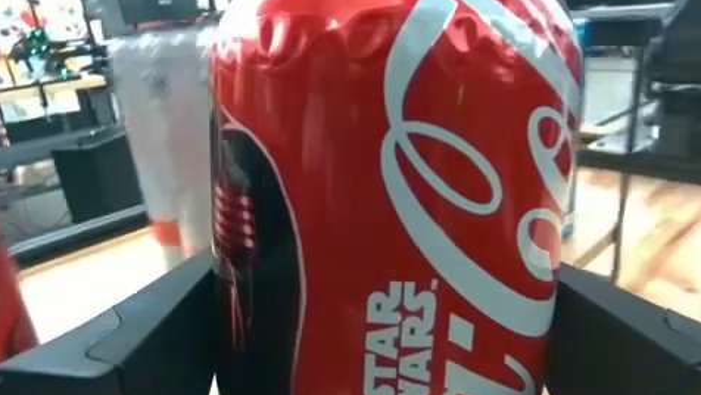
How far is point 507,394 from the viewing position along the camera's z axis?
0.264 feet

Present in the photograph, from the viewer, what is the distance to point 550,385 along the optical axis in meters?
0.092

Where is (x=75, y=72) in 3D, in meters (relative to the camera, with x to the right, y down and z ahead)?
(-1.683, -0.762, 2.815)

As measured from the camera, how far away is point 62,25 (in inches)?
133.38

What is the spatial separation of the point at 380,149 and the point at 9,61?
3439 mm

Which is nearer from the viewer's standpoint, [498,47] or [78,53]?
[498,47]

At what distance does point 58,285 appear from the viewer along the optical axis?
416mm

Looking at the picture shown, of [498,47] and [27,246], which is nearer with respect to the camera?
[498,47]

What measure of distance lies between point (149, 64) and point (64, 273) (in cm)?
31.8

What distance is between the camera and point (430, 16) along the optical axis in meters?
0.067

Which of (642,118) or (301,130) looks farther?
(642,118)

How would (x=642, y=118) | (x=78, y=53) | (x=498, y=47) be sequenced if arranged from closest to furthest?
(x=498, y=47), (x=642, y=118), (x=78, y=53)

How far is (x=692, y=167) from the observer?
497mm

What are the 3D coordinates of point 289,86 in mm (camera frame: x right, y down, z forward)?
(-9, -16, 70)

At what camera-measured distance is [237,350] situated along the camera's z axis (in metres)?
0.081

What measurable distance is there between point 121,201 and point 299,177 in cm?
260.4

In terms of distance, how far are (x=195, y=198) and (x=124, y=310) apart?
0.177m

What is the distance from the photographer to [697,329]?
70 millimetres

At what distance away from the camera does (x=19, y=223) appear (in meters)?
2.782

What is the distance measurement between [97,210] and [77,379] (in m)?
2.545

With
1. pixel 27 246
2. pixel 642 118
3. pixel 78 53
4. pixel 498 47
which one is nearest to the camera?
pixel 498 47

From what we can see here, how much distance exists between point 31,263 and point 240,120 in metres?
0.486

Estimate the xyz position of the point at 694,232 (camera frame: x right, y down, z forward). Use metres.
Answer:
(0.294, 0.029, 0.418)
